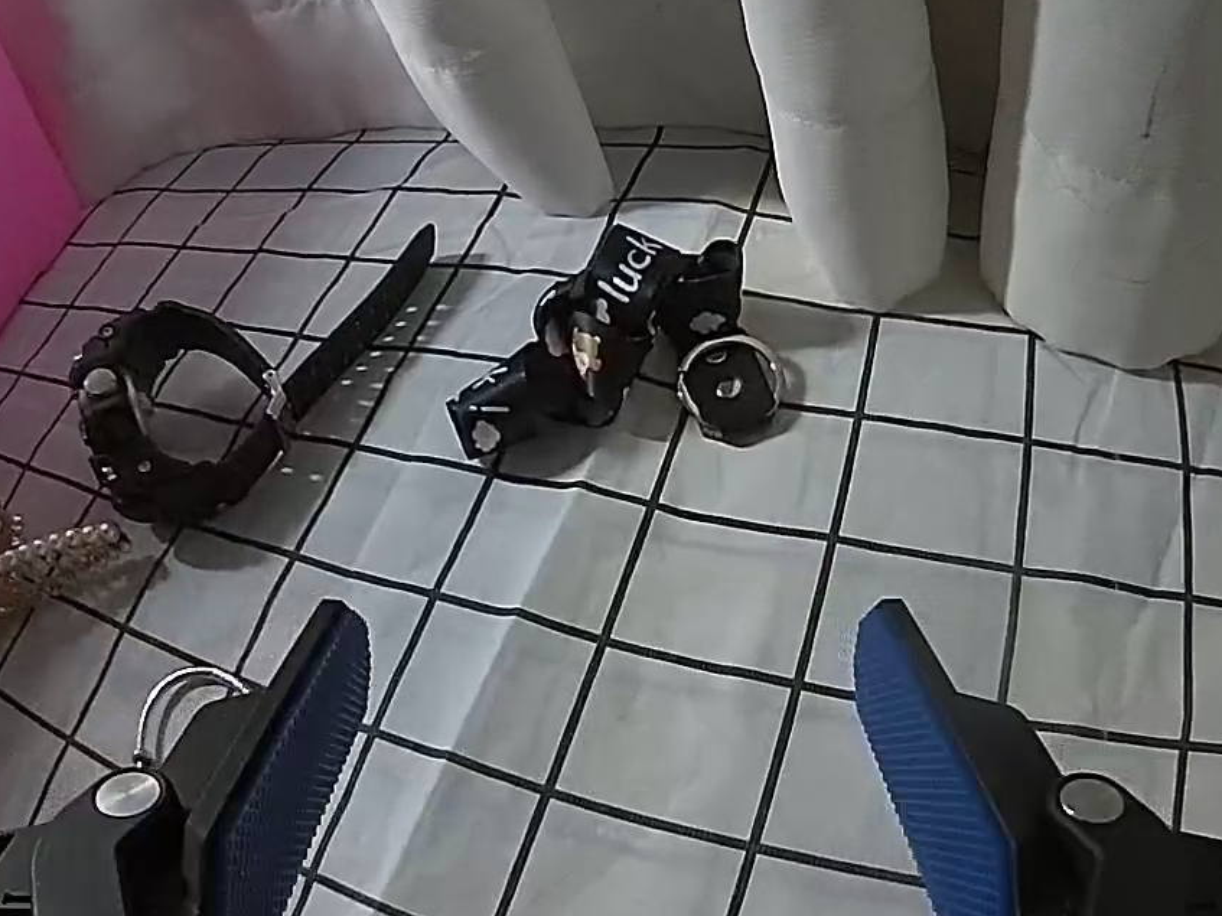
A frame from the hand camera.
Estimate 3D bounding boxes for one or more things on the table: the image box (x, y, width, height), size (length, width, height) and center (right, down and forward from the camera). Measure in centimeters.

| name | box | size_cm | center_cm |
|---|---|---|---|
| black lanyard keychain | [447, 224, 336, 235] | [8.6, 5.3, 3.0] | [0.1, -3.0, 24.3] |

